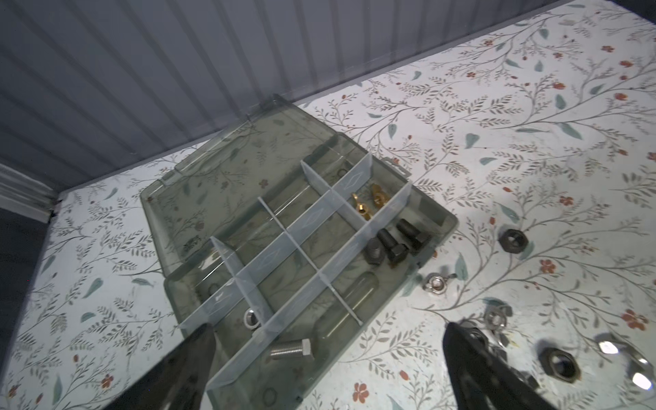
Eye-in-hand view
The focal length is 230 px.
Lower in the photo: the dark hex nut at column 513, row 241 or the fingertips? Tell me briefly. The fingertips are lower in the photo.
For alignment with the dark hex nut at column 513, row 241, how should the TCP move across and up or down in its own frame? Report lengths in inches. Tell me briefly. Go 8.5 inches to the right and 2.7 inches down.
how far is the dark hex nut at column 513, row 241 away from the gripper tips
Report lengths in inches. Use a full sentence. Right now, the dark hex nut at column 513, row 241 is 10.9 inches from the gripper tips.
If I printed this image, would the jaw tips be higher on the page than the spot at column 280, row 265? No.
